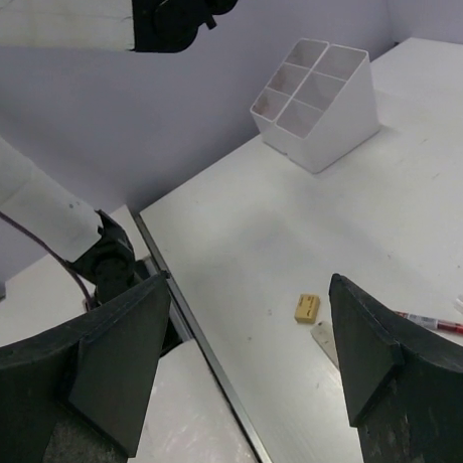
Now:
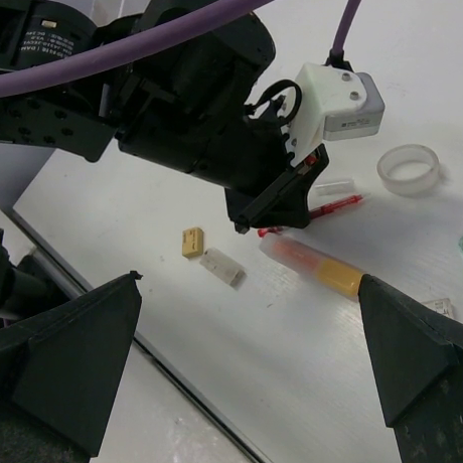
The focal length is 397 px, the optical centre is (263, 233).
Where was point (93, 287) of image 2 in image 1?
[192, 313]
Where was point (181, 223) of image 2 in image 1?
[299, 286]
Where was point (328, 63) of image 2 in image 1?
moved
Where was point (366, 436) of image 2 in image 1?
out of view
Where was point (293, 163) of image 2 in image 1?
moved
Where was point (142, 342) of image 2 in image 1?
[227, 387]
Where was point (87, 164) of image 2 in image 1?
[219, 199]
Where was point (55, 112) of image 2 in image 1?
moved
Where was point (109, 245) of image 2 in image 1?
[220, 279]
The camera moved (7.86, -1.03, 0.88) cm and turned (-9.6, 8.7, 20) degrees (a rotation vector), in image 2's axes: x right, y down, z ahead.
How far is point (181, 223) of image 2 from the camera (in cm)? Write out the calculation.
In image 1: (299, 286)
Lens distortion: small
Without the rotation = (299, 286) rotated by (9.6, -8.7, -20) degrees = (244, 215)
Shift in x = 244 - 181 = 63 px
Pixels from centre = 244 - 263 = -19 px
Depth = (focal length · move right - pixels from centre · move ahead) / shift = (397 · 7.86 - (-19) · 0.88) / 63 = (3120.42 - (-16.72)) / 63 = 3137.14 / 63 = 49.8 cm
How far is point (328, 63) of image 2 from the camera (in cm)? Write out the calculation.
In image 1: it moved, so can't triangulate
Estimated depth ≈ 27.6 cm
